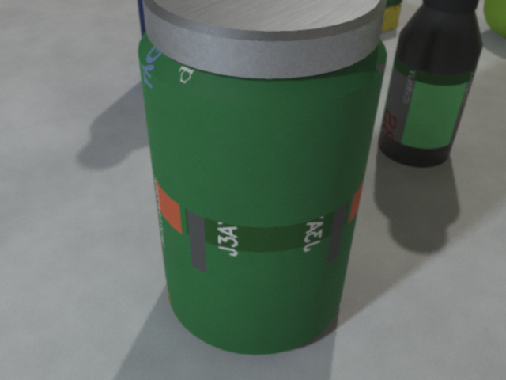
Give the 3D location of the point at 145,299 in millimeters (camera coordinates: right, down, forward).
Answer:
(-52, 53, 259)

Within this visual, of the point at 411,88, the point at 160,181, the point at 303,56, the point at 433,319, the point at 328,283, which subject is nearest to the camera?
the point at 303,56

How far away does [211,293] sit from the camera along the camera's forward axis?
210mm

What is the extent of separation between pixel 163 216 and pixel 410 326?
0.419ft

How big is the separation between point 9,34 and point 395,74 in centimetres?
36.2

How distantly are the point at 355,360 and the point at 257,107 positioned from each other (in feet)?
0.444

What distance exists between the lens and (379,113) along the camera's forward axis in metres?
0.398

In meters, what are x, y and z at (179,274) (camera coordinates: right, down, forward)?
(-0.030, 0.034, 0.218)

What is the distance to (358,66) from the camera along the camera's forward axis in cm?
16.4

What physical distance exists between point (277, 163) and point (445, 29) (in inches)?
7.14

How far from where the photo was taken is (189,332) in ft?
0.803

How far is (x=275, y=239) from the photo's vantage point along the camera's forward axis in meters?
0.187

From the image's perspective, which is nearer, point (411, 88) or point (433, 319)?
point (433, 319)

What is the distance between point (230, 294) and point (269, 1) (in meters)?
0.108

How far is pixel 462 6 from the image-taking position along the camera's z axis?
0.950ft

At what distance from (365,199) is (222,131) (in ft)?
0.588

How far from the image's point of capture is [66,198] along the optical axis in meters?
0.316

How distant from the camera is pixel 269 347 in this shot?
0.743 ft

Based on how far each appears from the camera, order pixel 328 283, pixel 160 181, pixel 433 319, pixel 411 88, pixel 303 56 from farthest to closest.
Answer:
pixel 411 88 → pixel 433 319 → pixel 328 283 → pixel 160 181 → pixel 303 56

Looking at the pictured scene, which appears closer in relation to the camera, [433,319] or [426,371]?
[426,371]

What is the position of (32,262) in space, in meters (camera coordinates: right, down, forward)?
(-0.113, 0.037, 0.276)

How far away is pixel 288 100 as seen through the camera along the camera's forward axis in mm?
153
